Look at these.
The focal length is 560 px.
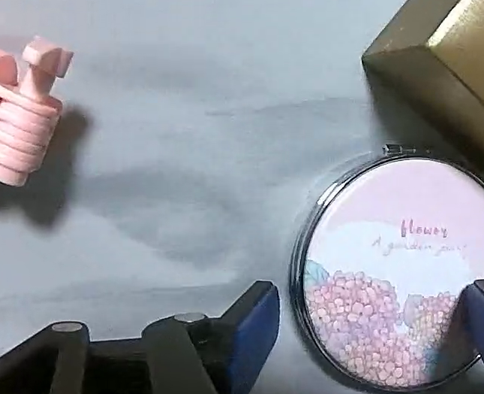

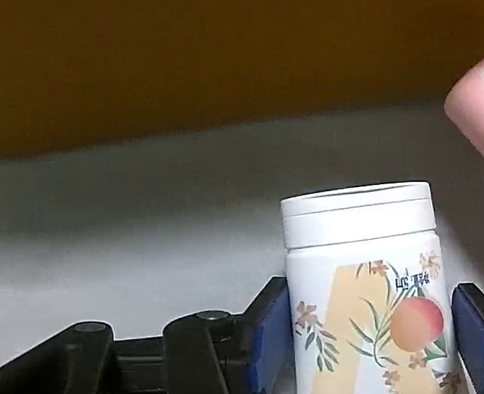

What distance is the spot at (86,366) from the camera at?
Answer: About 85 millimeters.
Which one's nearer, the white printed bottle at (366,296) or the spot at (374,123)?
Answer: The white printed bottle at (366,296).
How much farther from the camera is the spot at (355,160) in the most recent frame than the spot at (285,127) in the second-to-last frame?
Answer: 48 millimeters.
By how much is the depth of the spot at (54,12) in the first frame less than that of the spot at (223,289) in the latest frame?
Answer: 41 millimeters.
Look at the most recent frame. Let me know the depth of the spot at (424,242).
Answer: About 131 millimeters.
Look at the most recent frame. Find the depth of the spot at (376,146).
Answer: About 200 millimeters.
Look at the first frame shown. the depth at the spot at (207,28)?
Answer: About 149 millimeters.
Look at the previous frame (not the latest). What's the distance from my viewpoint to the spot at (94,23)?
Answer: About 146 millimeters.
